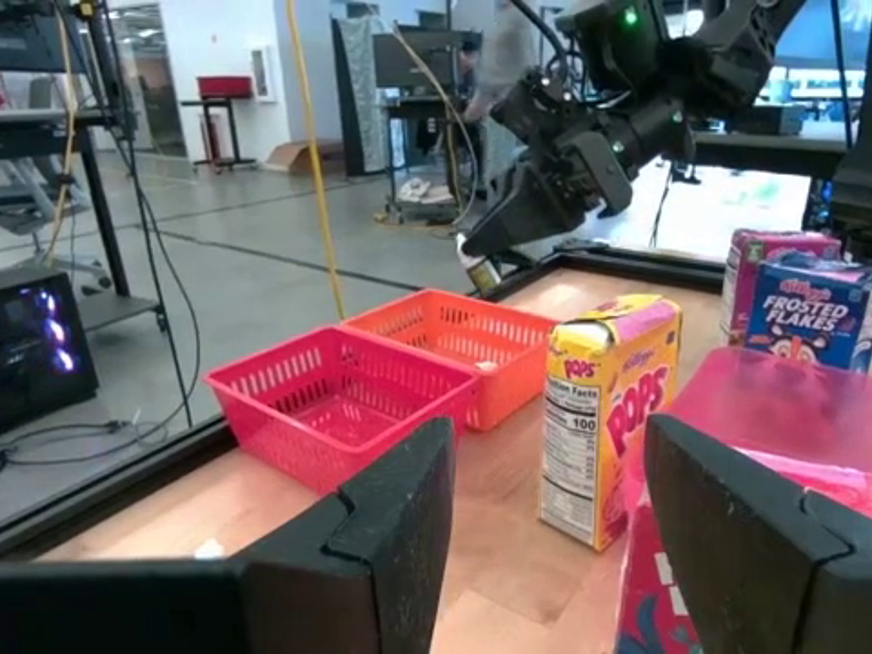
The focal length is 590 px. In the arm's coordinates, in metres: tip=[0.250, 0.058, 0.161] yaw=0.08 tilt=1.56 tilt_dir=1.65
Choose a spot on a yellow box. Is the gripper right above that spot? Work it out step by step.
Yellow box: pixel (605, 418)
Where the gripper would land: below the image
Gap right in the image ≈ 0.047 m
Gap up in the image ≈ 0.157 m
Image right, in the arm's axes = (cos(yaw), sin(yaw)) = (cos(0.08), sin(0.08)) = (0.997, 0.080)
Image up, in the arm's axes = (-sin(yaw), cos(yaw)) = (-0.080, 0.997)
Move = gap right × image right + gap up × image up = 0.047 × (0.997, 0.080) + 0.157 × (-0.080, 0.997) = (0.034, 0.160) m
Target = tip + move = (0.250, 0.058) + (0.034, 0.160) = (0.284, 0.218) m
Length of the move = √(0.034² + 0.160²) = 0.164 m
Lined up (within 0.02 m)? 0.164 ≥ 0.02, so no
